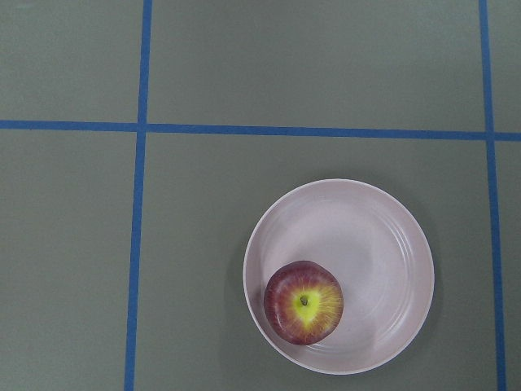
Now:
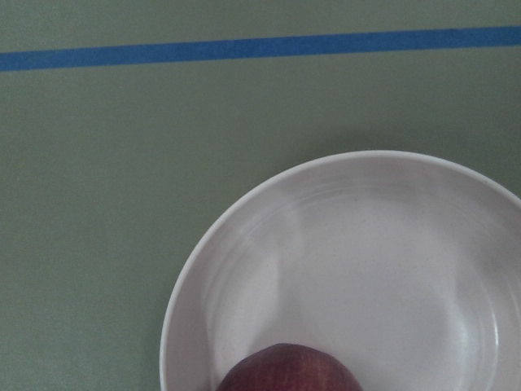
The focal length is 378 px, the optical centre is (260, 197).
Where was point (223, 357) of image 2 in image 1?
[267, 273]
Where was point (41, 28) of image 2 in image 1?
[186, 114]
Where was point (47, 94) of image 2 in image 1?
[187, 145]
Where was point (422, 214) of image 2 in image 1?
[360, 209]
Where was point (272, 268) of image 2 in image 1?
[292, 232]
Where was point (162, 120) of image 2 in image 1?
[242, 161]
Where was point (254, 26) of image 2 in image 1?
[287, 121]
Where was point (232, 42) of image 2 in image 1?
[277, 128]
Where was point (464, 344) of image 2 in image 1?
[379, 271]
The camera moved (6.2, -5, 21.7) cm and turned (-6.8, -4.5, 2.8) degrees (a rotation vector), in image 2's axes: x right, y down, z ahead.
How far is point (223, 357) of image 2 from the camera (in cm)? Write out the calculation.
Same point in image 1: (267, 273)
Lens distortion: small
Without the rotation = (267, 273) rotated by (6.8, 4.5, -2.8) degrees = (299, 226)
Shift in y = 226 - 357 = -131 px
Pixels from centre = 226 - 197 = 29 px
Depth = (focal length * move down - pixels from centre * move ahead) / shift = (378 * (-5) - 29 * 21.7) / (-131) = (-1890 - 629.3) / (-131) = -2519.3 / (-131) = 19.2 cm
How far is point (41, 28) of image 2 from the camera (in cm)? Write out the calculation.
Same point in image 1: (186, 114)
Lens distortion: small
Without the rotation = (186, 114) rotated by (6.8, 4.5, -2.8) degrees = (209, 70)
Shift in x = 209 - 41 = 168 px
Pixels from centre = 209 - 260 = -51 px
Depth = (focal length * move right - pixels from centre * move ahead) / shift = (378 * 6.2 - (-51) * 21.7) / 168 = (2343.6 - (-1106.7)) / 168 = 3450.3 / 168 = 20.5 cm
